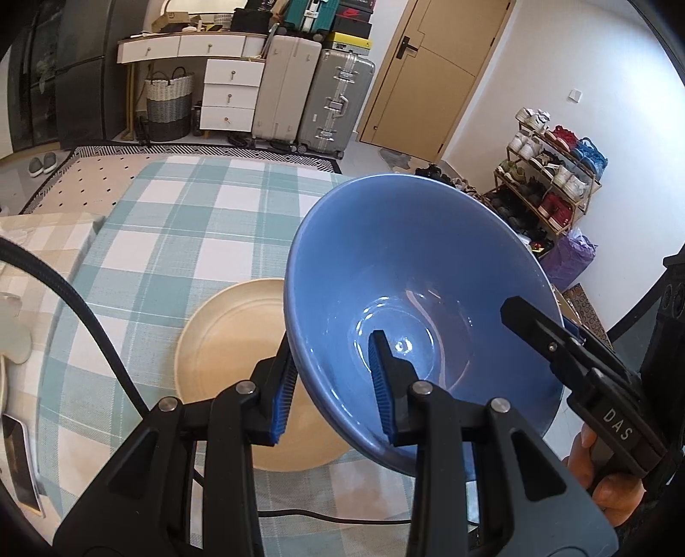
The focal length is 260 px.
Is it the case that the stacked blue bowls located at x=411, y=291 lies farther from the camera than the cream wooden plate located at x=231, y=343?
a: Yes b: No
b
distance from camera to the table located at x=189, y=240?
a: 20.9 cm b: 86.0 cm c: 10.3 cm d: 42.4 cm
d
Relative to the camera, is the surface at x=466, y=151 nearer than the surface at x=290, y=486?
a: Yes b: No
b
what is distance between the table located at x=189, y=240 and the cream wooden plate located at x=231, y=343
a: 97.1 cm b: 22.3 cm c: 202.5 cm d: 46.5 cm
b
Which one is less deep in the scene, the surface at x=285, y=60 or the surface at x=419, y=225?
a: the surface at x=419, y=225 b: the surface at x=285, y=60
a
